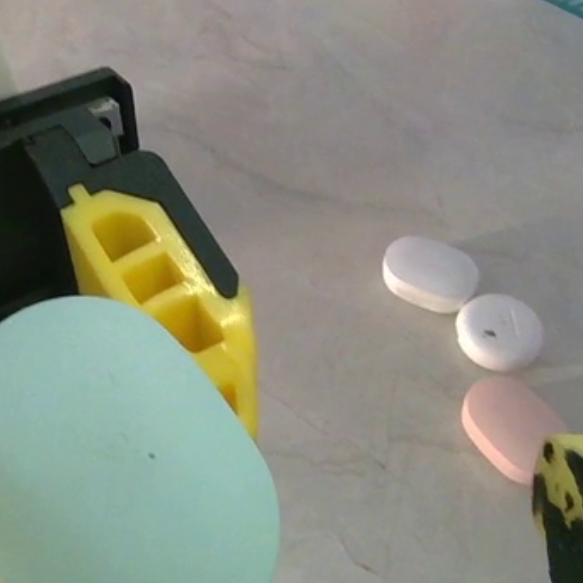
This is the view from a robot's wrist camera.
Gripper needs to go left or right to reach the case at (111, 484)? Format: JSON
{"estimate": "left"}
